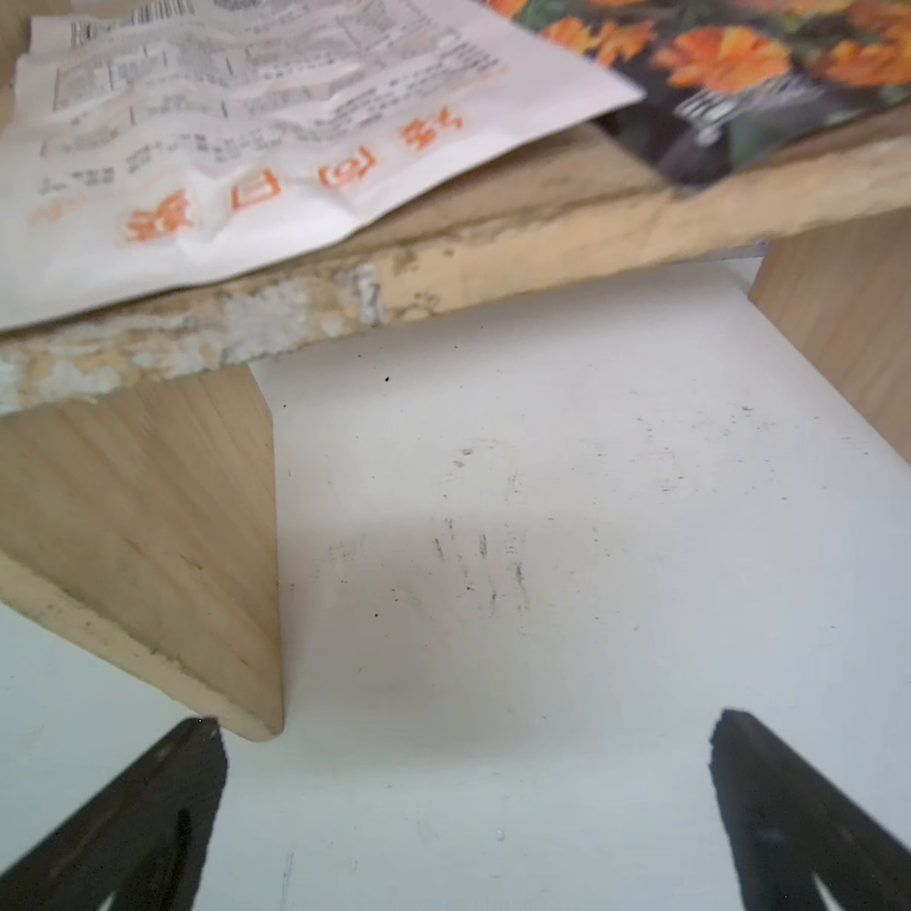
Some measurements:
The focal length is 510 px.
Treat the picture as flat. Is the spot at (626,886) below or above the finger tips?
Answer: Below
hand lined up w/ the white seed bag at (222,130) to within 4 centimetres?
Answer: No
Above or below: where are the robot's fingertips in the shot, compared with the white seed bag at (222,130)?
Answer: Below
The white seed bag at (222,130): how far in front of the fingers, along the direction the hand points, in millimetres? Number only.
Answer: 49
